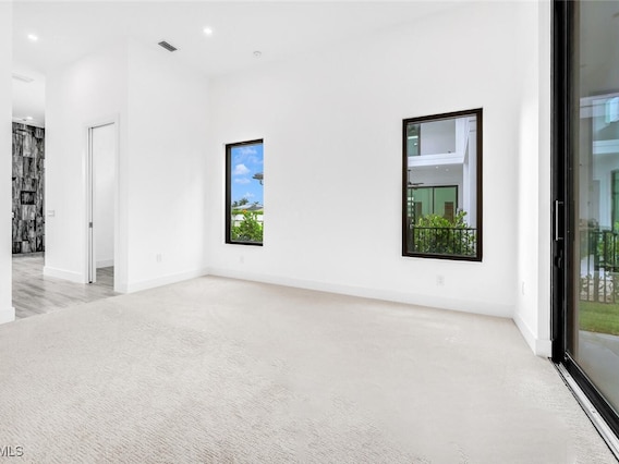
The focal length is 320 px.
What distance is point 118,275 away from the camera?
13.8ft

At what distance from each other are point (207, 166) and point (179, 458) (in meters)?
4.72

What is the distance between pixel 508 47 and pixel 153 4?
3.78 meters

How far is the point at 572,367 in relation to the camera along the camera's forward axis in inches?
83.8

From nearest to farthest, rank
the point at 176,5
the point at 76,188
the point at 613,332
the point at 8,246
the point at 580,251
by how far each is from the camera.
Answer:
the point at 613,332 → the point at 580,251 → the point at 8,246 → the point at 176,5 → the point at 76,188

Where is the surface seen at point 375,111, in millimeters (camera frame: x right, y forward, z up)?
(798, 4011, 1474)

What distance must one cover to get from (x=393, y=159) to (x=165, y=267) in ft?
11.5

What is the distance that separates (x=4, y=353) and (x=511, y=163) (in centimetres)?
463

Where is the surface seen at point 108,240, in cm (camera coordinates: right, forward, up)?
(-399, 625, -16)

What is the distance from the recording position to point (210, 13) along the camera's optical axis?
3.70m

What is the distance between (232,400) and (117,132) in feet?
12.8

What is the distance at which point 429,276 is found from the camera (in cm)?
375

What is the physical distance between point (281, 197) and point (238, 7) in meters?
2.34

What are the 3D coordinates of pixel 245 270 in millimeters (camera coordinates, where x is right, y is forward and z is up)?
(-1013, 5063, -610)

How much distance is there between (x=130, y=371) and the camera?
2054 millimetres

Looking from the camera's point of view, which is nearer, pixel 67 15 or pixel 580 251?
pixel 580 251

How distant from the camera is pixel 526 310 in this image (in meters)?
2.80

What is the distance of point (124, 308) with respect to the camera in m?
3.46

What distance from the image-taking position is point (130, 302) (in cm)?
372

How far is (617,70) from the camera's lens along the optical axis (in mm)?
1650

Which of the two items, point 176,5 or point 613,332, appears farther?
point 176,5

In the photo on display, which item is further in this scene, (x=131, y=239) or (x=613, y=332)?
(x=131, y=239)

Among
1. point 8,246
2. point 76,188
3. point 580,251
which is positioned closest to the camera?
point 580,251
